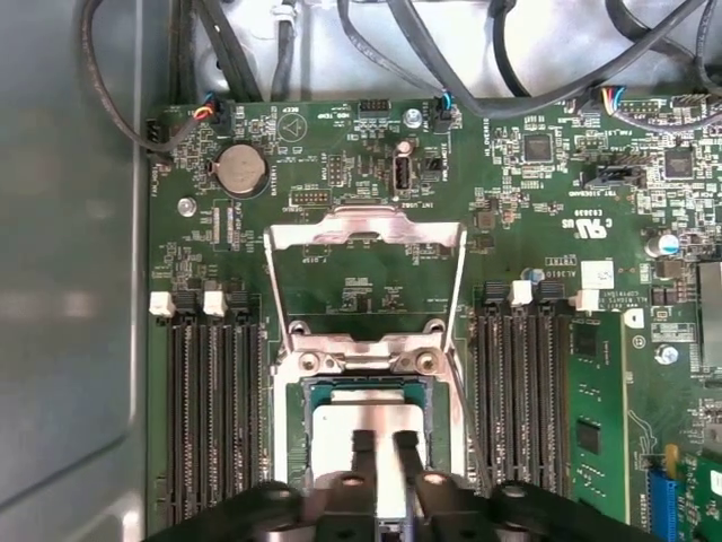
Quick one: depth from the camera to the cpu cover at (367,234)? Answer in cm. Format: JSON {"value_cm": 18.4}
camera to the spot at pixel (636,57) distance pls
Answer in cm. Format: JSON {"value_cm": 17.2}
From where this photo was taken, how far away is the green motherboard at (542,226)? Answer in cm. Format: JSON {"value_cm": 18.3}
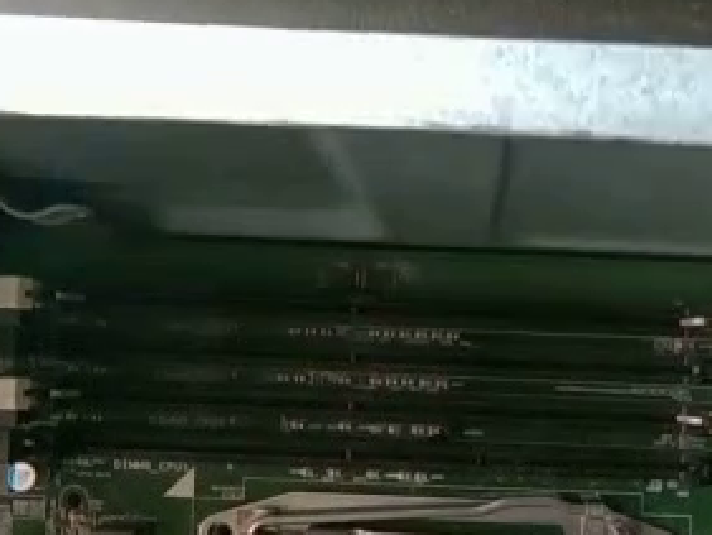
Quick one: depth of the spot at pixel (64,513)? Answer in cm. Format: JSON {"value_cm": 22.0}
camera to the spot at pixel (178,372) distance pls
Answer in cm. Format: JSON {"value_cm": 21.9}
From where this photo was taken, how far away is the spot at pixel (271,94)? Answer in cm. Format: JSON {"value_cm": 7.0}
